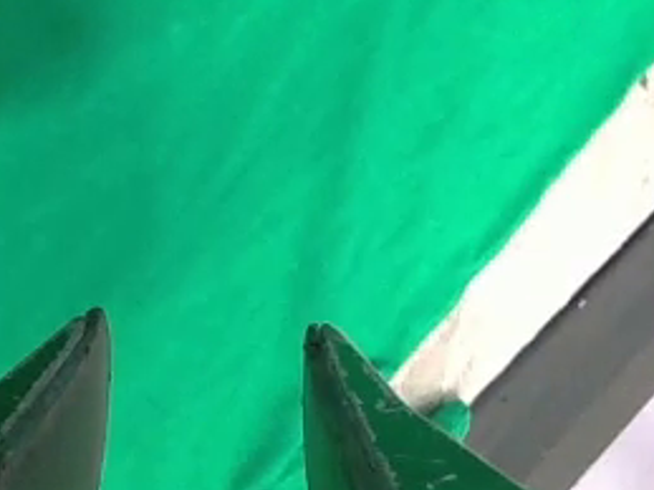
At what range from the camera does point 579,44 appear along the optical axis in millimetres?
293

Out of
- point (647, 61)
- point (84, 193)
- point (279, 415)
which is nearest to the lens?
point (84, 193)

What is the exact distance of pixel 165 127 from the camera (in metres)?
0.201

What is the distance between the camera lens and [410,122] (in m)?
0.256

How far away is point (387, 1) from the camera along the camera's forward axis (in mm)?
229

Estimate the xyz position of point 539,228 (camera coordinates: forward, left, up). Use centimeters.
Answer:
(33.2, -6.9, 0.6)

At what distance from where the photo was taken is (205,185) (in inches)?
8.52

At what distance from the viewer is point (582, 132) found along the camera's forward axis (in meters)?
0.319

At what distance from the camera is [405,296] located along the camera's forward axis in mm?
295

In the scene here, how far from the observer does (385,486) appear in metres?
0.086

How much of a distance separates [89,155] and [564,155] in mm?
176

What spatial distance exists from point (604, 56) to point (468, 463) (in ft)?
0.777

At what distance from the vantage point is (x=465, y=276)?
0.312m

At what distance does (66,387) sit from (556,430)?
1.097ft

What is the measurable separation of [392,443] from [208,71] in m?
0.121

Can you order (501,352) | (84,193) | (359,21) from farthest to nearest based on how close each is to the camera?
(501,352) > (359,21) > (84,193)

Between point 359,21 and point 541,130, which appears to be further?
point 541,130

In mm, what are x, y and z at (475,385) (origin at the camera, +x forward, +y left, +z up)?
(357, -52, -50)

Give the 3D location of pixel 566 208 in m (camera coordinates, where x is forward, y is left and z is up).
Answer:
(0.338, -0.080, 0.012)

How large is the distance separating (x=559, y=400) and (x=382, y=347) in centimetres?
13.3

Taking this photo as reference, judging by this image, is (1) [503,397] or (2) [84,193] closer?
(2) [84,193]

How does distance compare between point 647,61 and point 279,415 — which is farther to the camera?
point 647,61
